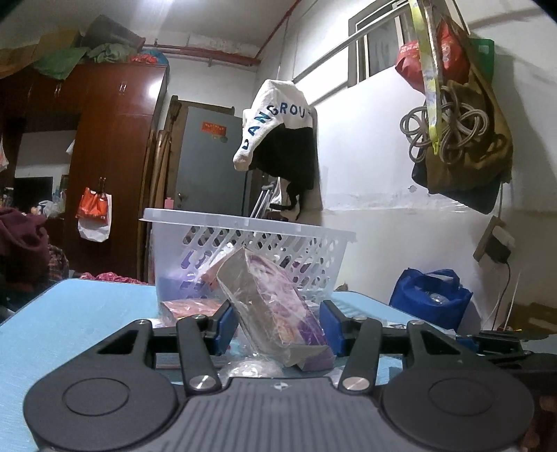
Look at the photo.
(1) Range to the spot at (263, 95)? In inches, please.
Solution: about 50.1 in
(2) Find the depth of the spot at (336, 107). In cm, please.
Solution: about 129.2 cm
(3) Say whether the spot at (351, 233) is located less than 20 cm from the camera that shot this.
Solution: no
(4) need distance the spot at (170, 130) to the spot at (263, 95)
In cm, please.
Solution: about 177.7 cm
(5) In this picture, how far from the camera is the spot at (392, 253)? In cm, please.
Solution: about 92.7 cm
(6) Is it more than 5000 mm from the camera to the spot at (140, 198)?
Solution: no
